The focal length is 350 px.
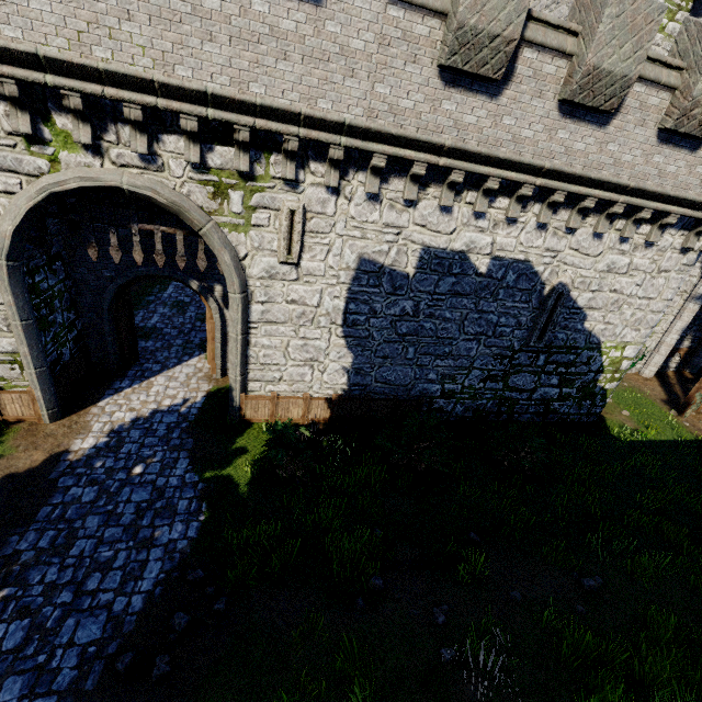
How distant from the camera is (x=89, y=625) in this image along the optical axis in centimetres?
608

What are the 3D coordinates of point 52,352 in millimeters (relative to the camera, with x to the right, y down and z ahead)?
(-8343, 46, 9797)

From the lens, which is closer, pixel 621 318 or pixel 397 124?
pixel 397 124

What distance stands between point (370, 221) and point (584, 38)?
565cm

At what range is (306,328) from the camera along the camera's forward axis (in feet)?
33.1

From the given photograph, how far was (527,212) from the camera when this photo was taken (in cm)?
964

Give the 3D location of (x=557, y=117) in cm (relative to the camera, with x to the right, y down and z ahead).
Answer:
(479, -540, 812)

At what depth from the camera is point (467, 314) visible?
35.8ft

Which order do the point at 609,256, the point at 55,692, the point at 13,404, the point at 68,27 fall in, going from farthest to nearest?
the point at 609,256
the point at 13,404
the point at 68,27
the point at 55,692

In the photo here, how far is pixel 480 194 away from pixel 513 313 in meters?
4.03

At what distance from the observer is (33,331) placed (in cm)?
861

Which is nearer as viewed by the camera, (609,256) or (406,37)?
(406,37)

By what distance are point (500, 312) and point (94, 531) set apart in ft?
39.2

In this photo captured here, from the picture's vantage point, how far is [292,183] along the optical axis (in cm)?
818

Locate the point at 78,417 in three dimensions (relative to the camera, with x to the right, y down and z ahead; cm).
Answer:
(-789, 192, 1016)

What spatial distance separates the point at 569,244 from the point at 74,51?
40.1ft

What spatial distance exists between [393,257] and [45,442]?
34.2 ft

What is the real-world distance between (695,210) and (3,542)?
18959 mm

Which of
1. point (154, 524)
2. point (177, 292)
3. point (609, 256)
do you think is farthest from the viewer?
point (177, 292)

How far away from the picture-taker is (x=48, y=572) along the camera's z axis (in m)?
6.68

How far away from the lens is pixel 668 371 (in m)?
19.9

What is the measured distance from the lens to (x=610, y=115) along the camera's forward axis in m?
8.32

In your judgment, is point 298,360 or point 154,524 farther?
point 298,360
